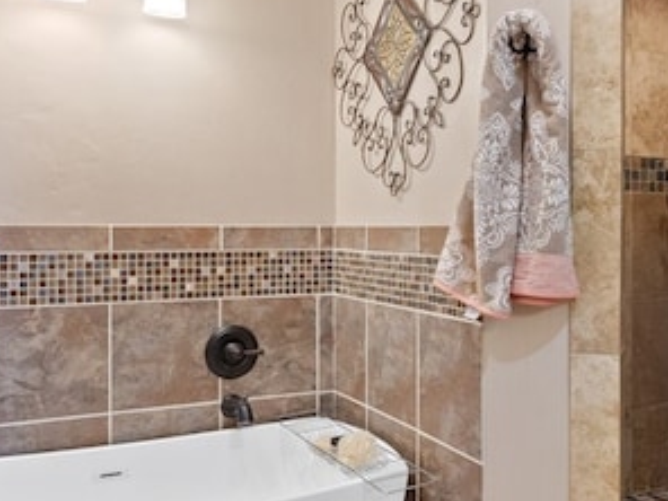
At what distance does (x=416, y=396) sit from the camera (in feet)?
6.87

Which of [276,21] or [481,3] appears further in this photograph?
[276,21]

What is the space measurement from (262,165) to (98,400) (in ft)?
3.19

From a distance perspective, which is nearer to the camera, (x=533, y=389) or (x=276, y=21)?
(x=533, y=389)

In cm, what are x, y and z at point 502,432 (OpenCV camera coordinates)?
(44, 47, 176)

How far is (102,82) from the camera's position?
2390 millimetres

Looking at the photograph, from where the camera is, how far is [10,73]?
2.30 meters

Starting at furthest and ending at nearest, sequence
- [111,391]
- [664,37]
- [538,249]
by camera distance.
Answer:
[664,37] > [111,391] > [538,249]

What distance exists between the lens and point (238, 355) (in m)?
2.51

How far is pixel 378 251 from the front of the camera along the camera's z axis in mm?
2329

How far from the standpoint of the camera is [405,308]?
2.16 meters

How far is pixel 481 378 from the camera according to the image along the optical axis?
1795 mm

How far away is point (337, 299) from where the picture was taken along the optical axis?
263 centimetres

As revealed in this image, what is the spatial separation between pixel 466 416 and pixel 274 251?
3.40 ft

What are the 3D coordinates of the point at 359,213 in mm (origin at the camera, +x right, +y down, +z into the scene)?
(100, -132, 2471)

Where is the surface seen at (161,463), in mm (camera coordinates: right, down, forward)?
(-545, 687, 2325)

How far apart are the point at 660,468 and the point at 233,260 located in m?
2.27

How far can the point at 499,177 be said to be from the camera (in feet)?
5.42

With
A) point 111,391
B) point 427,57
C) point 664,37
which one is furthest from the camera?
point 664,37

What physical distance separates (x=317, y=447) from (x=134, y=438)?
66 centimetres

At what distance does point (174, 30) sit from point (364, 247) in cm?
99

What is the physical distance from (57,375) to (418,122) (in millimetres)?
1406

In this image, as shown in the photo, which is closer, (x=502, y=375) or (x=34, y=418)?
(x=502, y=375)
